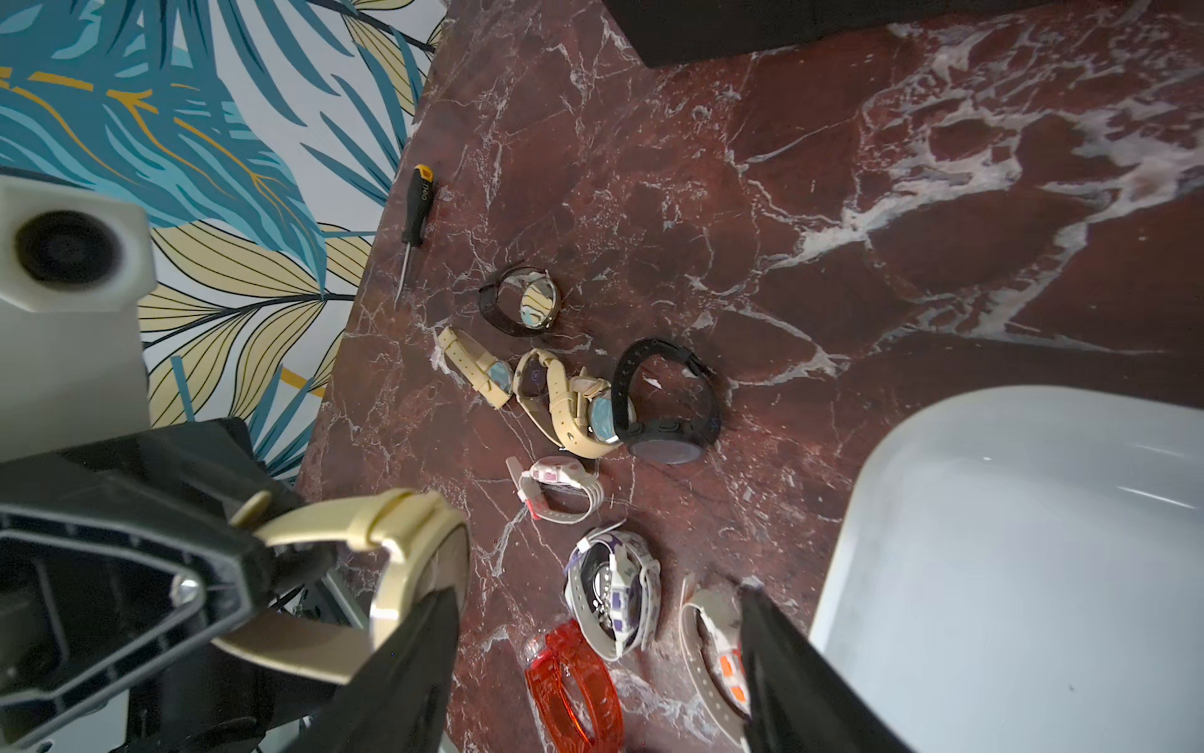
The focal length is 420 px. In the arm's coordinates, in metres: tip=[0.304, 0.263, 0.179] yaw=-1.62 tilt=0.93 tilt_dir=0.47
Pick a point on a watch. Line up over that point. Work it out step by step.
Watch: at (404, 535)
Spot straight below the gripper: (764, 557)
Error right in the image ≈ -0.029 m
Error up in the image ≈ 0.016 m
Image right, in the arm's axes = (cos(yaw), sin(yaw)) = (cos(-1.62), sin(-1.62)) = (-0.049, -0.999)
Image up, in the arm's axes = (-sin(yaw), cos(yaw)) = (0.999, -0.049)
Move = error right * image right + error up * image up = -0.029 * (-0.049, -0.999) + 0.016 * (0.999, -0.049) = (0.017, 0.028) m
Goal = tip + move = (0.304, 0.263) + (0.017, 0.028) = (0.321, 0.291) m
Distance to move = sqrt(0.017^2 + 0.028^2) = 0.033 m
Lined up already (within 0.02 m)? 0.033 >= 0.02, so no
